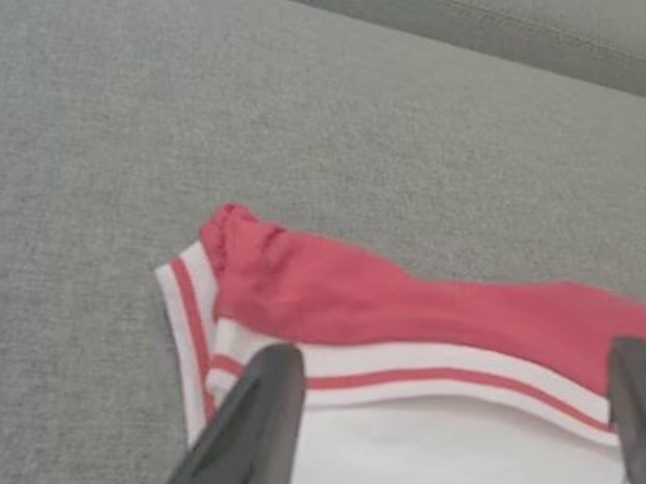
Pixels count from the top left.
### What's the distance to the point at (x=409, y=139) from the camera position (centimetres)? Just the number.
30.7

### What's the distance to the point at (x=277, y=299) from the camera position (centimetres)? Just the number.
20.8

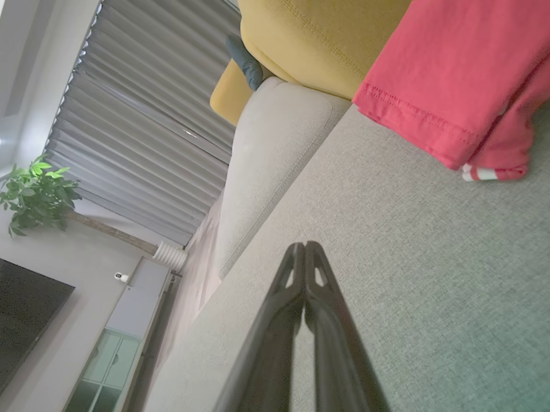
### What's the distance to the point at (x=62, y=176) from the camera position (centimetres)? Just the number.
337.8

### What's the distance to the point at (x=107, y=169) from the camera position (centimetres)? Just the number.
400.2

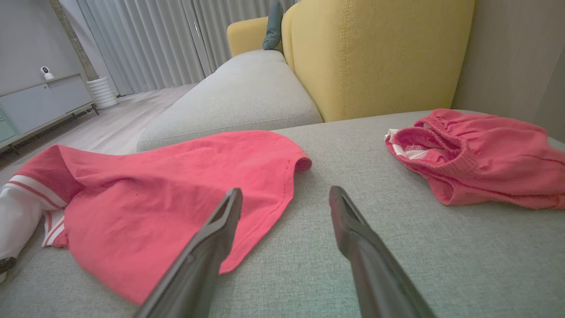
### What's the distance to the point at (x=141, y=207) from the camera position (centimetres)? Just the number.
20.8

### What's the distance to the point at (x=449, y=159) from the camera position (centimetres)? Just the number.
21.4

